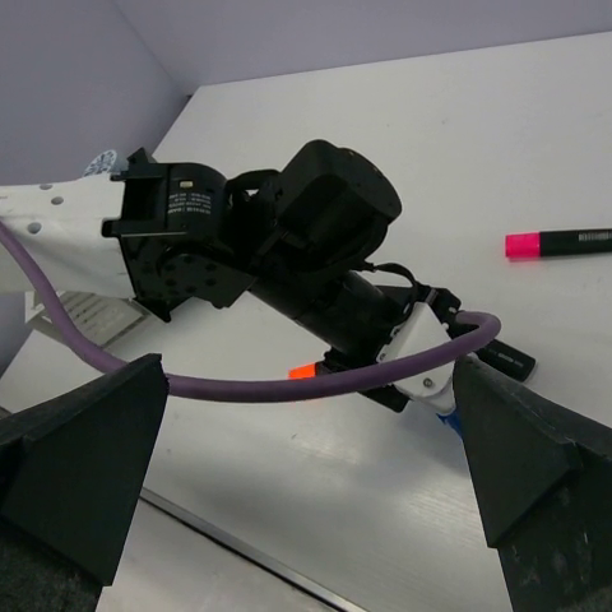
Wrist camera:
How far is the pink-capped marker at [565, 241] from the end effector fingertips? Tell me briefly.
40.3 cm.

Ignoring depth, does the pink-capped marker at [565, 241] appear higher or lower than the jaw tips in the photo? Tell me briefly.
The pink-capped marker at [565, 241] is higher in the photo.

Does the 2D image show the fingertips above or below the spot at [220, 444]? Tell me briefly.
In the 2D image, the fingertips are above the spot at [220, 444].

